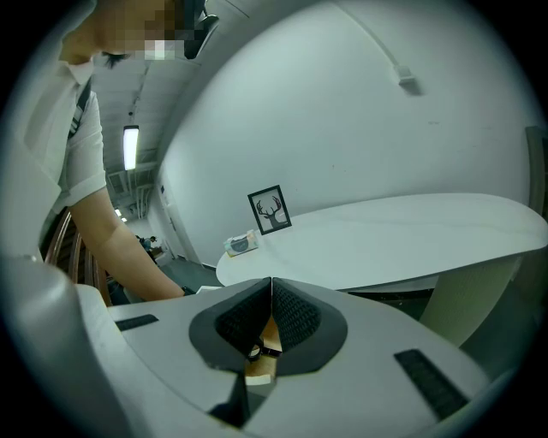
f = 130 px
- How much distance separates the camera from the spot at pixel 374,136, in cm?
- The spot at pixel 374,136 sits about 47.1 cm away.
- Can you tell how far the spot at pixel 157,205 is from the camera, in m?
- It's 3.028 m away.
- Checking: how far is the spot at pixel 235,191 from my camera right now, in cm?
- 109.2 cm or so.
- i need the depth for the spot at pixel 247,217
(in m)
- It's about 1.111 m away.
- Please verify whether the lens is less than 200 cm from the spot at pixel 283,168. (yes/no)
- Yes.
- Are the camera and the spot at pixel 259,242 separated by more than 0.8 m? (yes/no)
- No.
